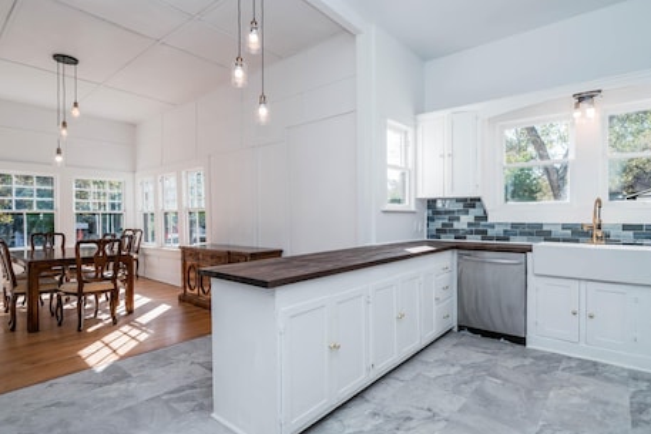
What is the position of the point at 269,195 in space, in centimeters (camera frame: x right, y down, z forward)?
(-72, -27, 473)

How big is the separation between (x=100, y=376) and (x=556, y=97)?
15.4ft

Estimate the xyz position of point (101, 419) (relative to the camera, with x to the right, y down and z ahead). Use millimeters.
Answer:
(-1375, 1250, 2205)

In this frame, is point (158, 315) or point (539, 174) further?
point (158, 315)

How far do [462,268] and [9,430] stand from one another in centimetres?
367

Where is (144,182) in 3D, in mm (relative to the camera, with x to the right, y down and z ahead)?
(-3728, -692, 7492)

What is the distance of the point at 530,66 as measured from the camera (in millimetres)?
3737

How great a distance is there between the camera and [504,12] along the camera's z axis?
3.44 meters

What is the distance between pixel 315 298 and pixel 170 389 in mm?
1421

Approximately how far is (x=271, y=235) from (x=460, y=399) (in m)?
3.04

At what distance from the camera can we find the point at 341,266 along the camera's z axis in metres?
2.15

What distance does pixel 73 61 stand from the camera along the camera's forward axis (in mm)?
4615

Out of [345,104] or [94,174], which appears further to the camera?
[94,174]

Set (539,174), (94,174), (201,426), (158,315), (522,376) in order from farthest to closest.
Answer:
(94,174) > (158,315) > (539,174) > (522,376) > (201,426)

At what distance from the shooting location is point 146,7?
11.3ft

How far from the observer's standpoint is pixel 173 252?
6.61 m

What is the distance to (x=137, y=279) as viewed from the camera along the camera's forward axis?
7.15 meters

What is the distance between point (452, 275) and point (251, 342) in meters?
2.45

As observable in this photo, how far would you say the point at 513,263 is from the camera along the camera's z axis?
10.9 ft

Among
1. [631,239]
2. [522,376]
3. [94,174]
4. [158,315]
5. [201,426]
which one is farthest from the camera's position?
[94,174]

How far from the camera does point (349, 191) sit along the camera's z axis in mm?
3827

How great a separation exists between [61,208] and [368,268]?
6.72m

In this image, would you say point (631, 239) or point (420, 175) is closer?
point (631, 239)
